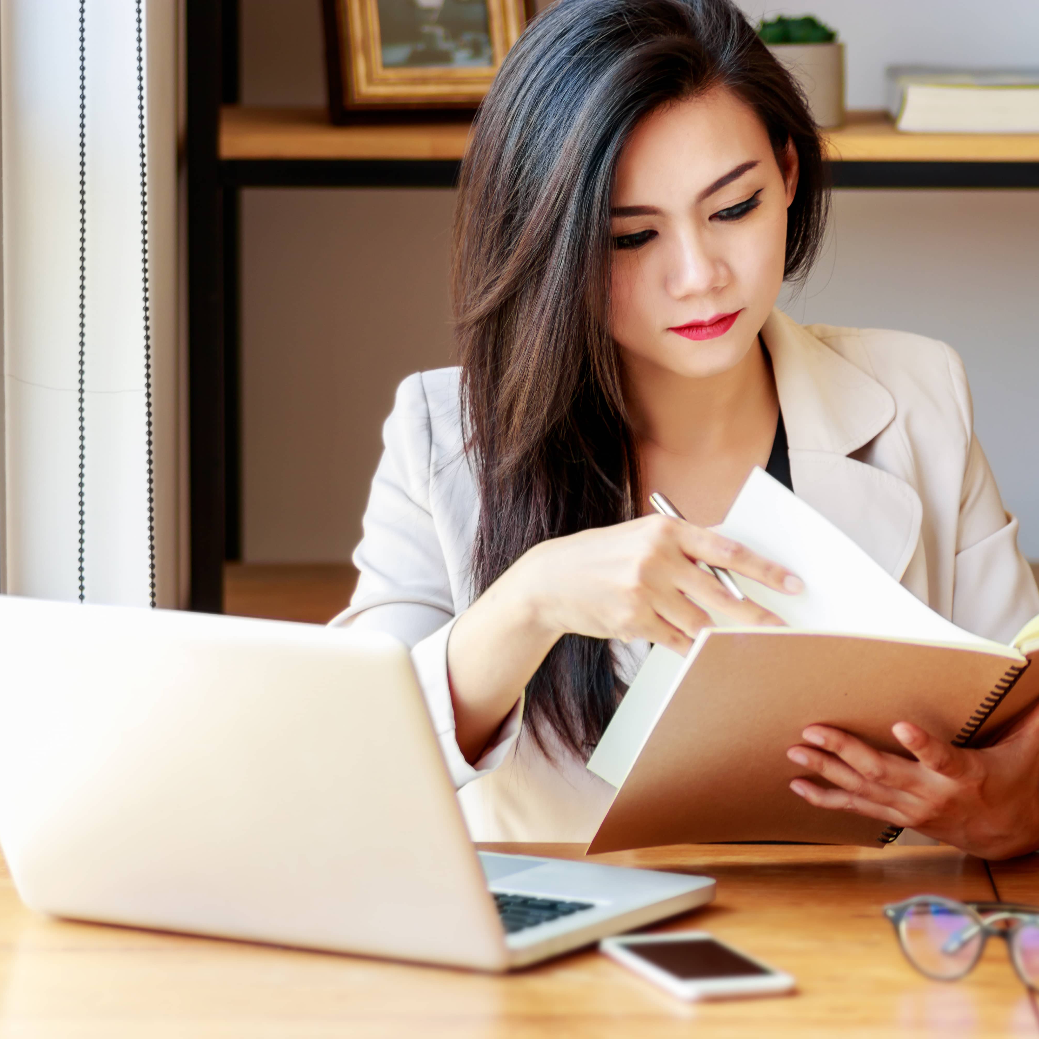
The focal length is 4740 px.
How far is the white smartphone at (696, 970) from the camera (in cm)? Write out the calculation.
Edges: (600, 943), (794, 986)
True size across the view ≈ 11.8 cm
Size in the image = √((794 − 600)² + (986 − 943)²) = 199 px
Distance = focal length × true size / size in the image = 4740 × 11.8 / 199 = 281.1 cm
